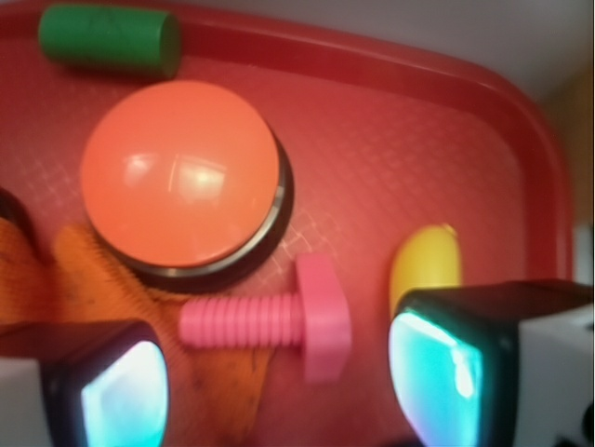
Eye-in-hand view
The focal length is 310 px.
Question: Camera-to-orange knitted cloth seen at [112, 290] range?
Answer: 10.1 cm.

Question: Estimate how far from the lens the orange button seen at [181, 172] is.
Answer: 10.3 cm.

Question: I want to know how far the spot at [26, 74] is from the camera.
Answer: 14.4 cm.

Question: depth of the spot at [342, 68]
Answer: 15.1 cm.

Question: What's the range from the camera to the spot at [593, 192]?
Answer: 13.2 cm.

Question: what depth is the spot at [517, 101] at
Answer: 14.9 cm.

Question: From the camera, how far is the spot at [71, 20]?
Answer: 12.3 cm.

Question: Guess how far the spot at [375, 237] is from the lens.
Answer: 13.8 cm.

